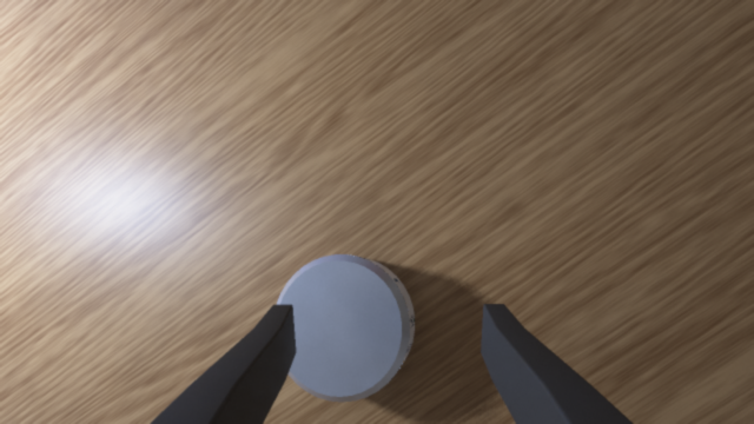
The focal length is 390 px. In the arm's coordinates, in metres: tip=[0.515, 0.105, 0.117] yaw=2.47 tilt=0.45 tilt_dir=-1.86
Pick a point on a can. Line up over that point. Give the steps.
Can: pixel (348, 326)
Where the gripper would land: (417, 308)
Gap right in the image ≈ -0.037 m
Gap up in the image ≈ -0.009 m
Image right, in the arm's axes = (cos(yaw), sin(yaw)) = (cos(2.47), sin(2.47)) = (-0.783, 0.622)
Image up, in the arm's axes = (-sin(yaw), cos(yaw)) = (-0.622, -0.783)
Move = gap right * image right + gap up * image up = -0.037 * (-0.783, 0.622) + (-0.009) * (-0.622, -0.783) = (0.035, -0.016) m
Target = tip + move = (0.515, 0.105) + (0.035, -0.016) = (0.550, 0.089) m
Length of the move = sqrt(0.035^2 + (-0.016)^2) = 0.038 m
Lined up already (within 0.02 m)? 0.038 >= 0.02, so no
